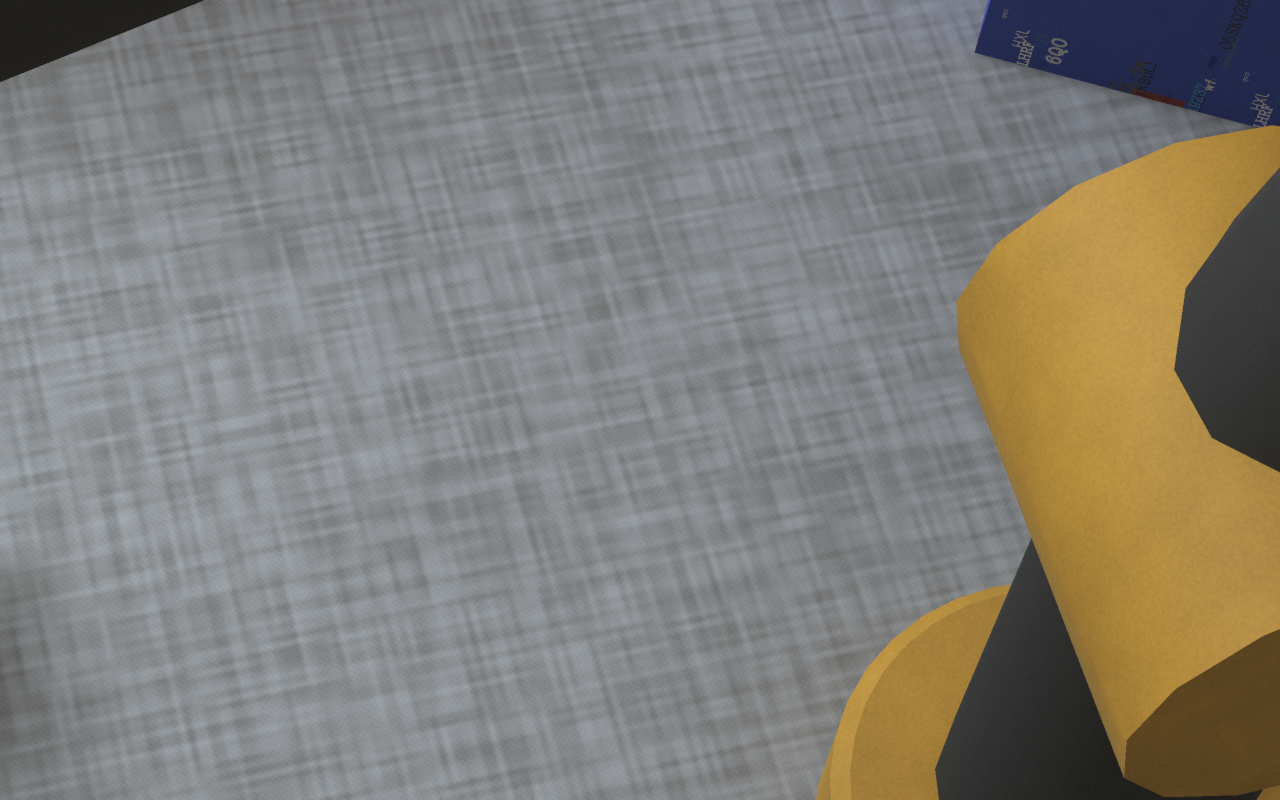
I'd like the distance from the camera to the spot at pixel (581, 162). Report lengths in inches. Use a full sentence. The range from the camera to the spot at pixel (581, 162) is 32.7 inches.
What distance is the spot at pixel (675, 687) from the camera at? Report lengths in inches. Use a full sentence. In camera coordinates, the spot at pixel (675, 687) has a depth of 29.8 inches.
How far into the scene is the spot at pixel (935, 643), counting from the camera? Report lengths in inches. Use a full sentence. The picture puts the spot at pixel (935, 643) at a depth of 28.7 inches.
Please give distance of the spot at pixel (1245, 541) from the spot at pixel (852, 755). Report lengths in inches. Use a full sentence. The spot at pixel (1245, 541) and the spot at pixel (852, 755) are 7.7 inches apart.
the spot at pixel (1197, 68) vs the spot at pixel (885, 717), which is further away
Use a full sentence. From the camera's viewpoint, the farther of the spot at pixel (1197, 68) and the spot at pixel (885, 717) is the spot at pixel (1197, 68).
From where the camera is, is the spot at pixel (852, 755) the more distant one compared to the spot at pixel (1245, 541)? Yep.
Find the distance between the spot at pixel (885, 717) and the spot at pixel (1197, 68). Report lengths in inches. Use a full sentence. In the real scene, the spot at pixel (885, 717) and the spot at pixel (1197, 68) are separated by 8.7 inches, point to point.
